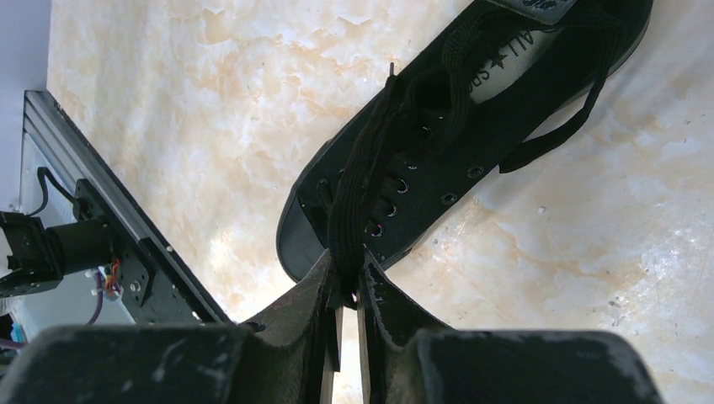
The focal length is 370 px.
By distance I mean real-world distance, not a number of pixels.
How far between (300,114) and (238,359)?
0.866 ft

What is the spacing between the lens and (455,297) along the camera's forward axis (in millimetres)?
238

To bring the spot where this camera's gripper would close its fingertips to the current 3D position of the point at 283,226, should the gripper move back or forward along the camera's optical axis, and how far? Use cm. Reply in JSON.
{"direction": "forward", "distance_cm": 10.1}

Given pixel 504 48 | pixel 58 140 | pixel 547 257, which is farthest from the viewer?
pixel 58 140

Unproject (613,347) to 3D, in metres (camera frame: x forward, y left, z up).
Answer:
(0.032, -0.023, -0.013)

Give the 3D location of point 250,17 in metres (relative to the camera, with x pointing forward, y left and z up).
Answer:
(0.294, 0.087, 0.152)

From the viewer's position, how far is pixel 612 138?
0.178 meters

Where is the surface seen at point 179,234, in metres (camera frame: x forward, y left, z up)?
(0.408, 0.200, -0.034)

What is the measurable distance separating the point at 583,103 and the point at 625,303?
10.5 cm

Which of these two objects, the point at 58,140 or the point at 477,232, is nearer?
the point at 477,232

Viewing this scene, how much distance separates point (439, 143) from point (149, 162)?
37.3cm

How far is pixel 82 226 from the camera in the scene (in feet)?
1.490

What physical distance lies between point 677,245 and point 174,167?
0.416 meters

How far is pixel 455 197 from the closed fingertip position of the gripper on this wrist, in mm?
71

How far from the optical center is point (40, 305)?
711 millimetres

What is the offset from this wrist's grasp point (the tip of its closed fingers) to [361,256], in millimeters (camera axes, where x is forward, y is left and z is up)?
(-23, -5, 3)

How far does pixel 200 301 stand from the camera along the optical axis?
41.5cm

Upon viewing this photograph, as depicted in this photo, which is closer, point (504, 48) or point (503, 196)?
point (504, 48)

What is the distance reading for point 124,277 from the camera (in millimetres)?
478

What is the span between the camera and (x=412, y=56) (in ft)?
0.743

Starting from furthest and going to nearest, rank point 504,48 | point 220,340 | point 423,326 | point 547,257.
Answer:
point 547,257 > point 504,48 > point 423,326 > point 220,340

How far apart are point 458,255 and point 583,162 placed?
0.088 m

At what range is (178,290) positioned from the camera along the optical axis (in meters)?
0.422

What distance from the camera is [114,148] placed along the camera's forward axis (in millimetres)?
456

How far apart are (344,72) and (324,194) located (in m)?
0.094

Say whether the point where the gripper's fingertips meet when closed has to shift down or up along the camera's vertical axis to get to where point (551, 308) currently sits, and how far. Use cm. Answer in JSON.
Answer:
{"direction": "down", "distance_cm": 3.9}
